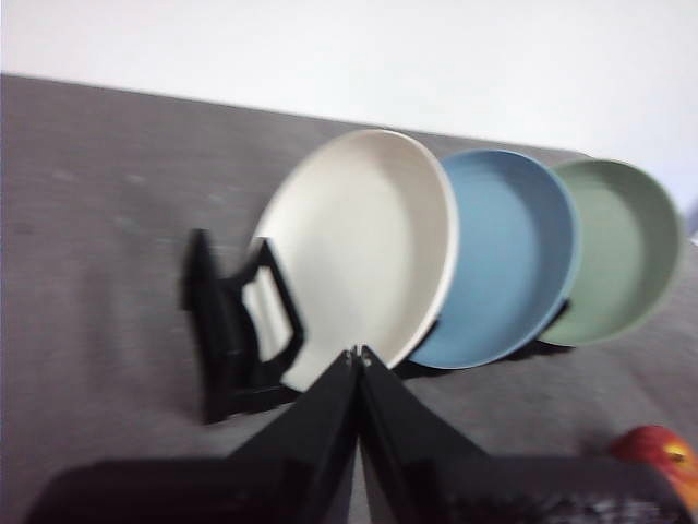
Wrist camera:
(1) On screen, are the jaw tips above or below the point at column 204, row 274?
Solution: Below.
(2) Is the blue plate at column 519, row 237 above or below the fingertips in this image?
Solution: Above.
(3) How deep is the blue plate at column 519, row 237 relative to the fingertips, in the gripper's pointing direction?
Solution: About 30.5 cm.
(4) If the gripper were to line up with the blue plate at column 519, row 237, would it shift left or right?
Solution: Right.
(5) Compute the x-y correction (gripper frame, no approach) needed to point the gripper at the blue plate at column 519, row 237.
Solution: 13.9 cm to the right / 5.9 cm down.
